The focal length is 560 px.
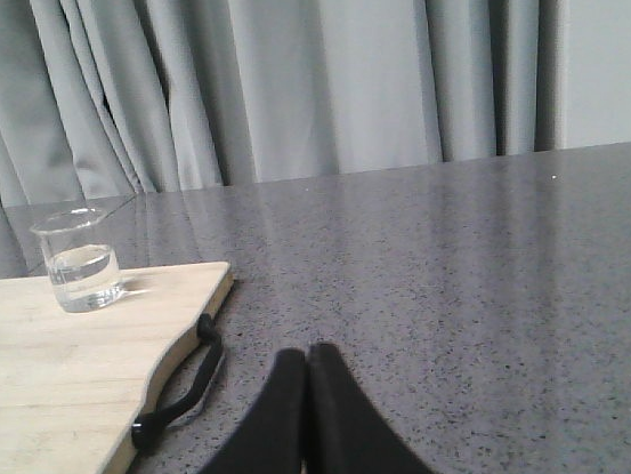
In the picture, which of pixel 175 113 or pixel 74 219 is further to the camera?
pixel 175 113

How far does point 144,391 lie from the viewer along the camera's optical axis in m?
0.273

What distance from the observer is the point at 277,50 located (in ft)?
2.270

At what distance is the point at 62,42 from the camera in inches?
27.41

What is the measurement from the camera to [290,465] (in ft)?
0.239

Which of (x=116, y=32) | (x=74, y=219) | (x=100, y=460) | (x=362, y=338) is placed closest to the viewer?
(x=100, y=460)

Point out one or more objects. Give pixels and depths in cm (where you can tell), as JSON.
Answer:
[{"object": "black strap handle", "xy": [202, 378], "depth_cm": 29.0}, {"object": "beaker", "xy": [78, 260]}]

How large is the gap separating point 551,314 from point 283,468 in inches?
11.65

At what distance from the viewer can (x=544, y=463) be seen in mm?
223

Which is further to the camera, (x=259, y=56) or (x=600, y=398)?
(x=259, y=56)

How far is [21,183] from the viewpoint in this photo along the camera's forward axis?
2.563ft

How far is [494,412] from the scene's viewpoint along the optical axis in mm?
254

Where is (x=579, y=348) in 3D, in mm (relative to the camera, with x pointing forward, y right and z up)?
(294, 137, -58)

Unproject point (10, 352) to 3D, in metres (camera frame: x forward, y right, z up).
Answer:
(0.334, -0.181, -0.068)

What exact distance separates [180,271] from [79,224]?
0.262 ft

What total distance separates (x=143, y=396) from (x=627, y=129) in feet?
2.159

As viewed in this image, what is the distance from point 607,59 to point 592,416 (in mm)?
552

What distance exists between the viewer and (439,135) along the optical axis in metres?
0.721
